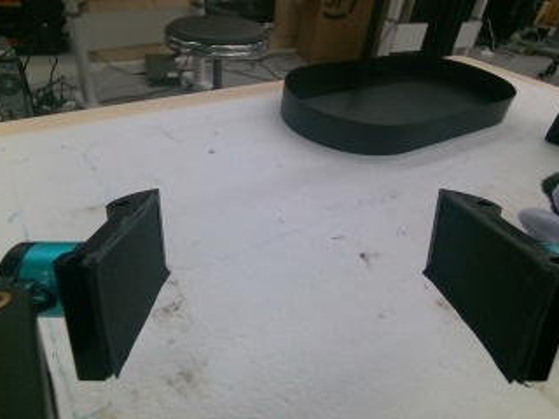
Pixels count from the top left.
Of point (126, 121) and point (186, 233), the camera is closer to point (186, 233).
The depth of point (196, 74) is 194.3 cm.
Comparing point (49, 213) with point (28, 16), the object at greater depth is point (28, 16).
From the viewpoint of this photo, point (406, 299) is 21.4 cm away.
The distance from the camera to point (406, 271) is 23.1 cm.
